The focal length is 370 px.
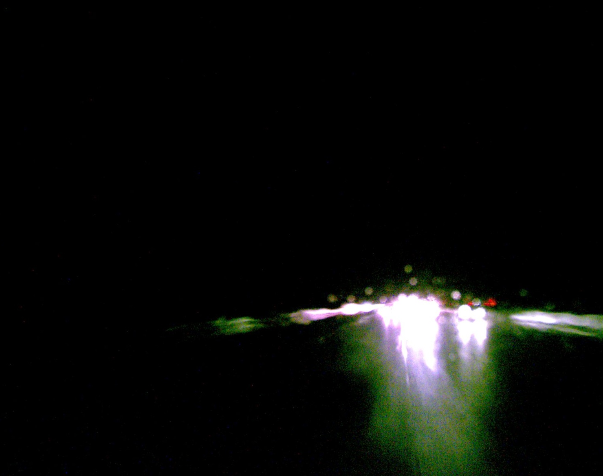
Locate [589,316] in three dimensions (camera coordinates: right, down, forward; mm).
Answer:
(13539, 3448, 14923)

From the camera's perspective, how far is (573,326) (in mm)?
16137

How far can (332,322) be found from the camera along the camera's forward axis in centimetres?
3188

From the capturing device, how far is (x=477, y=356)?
9.83 metres

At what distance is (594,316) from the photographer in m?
14.6

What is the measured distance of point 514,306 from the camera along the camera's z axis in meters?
27.5

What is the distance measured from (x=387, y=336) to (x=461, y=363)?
861cm

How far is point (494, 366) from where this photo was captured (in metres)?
8.21

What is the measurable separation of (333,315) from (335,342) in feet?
71.1

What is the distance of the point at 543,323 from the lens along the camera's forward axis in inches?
788

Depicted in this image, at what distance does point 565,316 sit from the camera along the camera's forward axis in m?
17.4

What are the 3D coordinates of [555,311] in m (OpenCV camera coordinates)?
(14.98, 4.03, 19.24)

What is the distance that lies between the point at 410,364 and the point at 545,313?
644 inches

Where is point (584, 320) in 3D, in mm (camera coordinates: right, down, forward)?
(13653, 3722, 15367)

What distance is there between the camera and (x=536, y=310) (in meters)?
22.3
